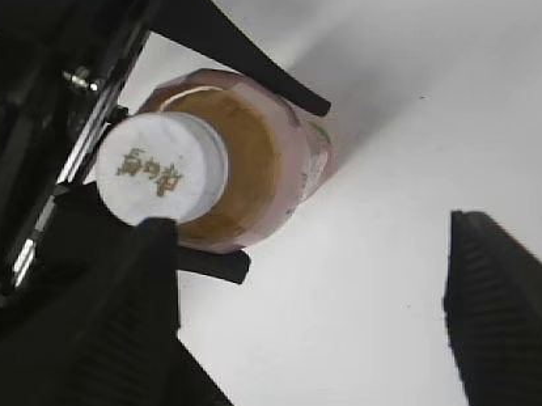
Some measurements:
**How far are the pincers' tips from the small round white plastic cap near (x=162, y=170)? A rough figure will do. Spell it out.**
six centimetres

